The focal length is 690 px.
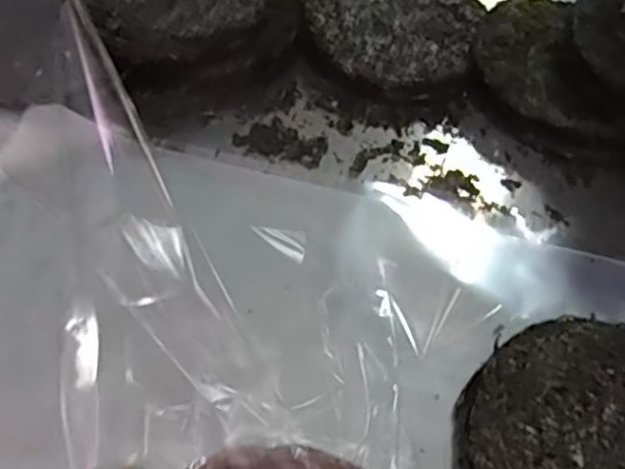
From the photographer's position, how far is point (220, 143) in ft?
2.149

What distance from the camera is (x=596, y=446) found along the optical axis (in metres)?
0.460

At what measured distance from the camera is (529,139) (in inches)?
26.41

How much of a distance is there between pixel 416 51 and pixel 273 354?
1.141 feet

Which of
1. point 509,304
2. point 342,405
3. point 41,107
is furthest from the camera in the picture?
point 41,107

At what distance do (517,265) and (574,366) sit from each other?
0.376 ft

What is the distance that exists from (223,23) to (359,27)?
14.8 centimetres

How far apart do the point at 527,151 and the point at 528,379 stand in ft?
0.884

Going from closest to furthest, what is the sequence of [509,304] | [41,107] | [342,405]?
[342,405] < [509,304] < [41,107]

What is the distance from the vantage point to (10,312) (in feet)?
1.755

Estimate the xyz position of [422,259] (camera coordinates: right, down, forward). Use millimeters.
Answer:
(89, 21, 549)

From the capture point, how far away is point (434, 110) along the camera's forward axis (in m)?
0.690

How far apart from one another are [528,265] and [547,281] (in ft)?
0.067

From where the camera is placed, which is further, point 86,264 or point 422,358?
point 86,264

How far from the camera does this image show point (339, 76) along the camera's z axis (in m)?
0.695

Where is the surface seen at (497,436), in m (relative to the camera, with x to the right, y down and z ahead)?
(0.126, 0.138, 0.461)

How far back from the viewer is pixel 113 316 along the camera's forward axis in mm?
562

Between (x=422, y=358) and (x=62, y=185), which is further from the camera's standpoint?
(x=62, y=185)

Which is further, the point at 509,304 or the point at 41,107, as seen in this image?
the point at 41,107

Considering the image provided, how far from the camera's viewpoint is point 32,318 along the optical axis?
539 millimetres

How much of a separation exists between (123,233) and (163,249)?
3.6 centimetres

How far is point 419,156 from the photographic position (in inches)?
25.99

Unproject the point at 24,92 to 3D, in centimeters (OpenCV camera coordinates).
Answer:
(-26.8, -13.1, 64.7)
